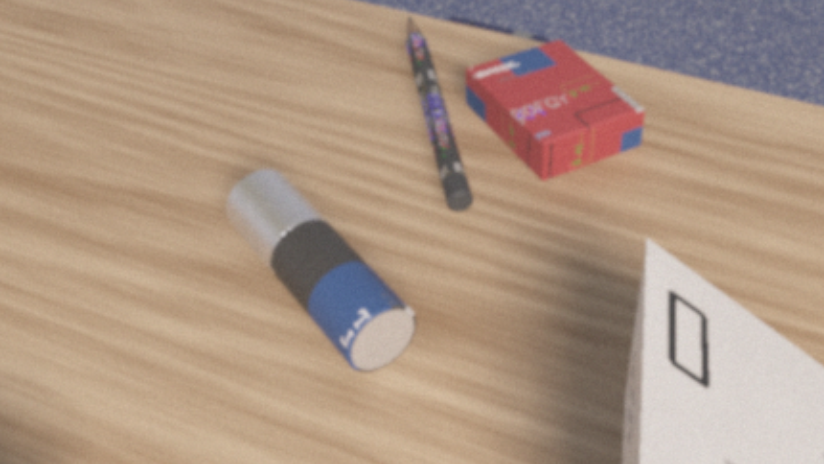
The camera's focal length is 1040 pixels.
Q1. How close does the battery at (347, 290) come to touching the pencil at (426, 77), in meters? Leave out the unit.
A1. 0.039

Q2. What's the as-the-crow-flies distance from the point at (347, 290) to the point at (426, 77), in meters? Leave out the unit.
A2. 0.121

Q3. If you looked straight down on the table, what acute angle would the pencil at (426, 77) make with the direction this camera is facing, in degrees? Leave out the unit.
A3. 6

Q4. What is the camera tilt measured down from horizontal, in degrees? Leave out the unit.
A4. 42

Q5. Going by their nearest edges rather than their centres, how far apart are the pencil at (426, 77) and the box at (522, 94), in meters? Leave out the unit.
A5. 0.008

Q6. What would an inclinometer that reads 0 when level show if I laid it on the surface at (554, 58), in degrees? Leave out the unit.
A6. 0

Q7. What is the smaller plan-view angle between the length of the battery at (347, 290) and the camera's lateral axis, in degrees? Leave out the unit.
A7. 56

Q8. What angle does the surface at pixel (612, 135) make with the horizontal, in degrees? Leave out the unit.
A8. 90

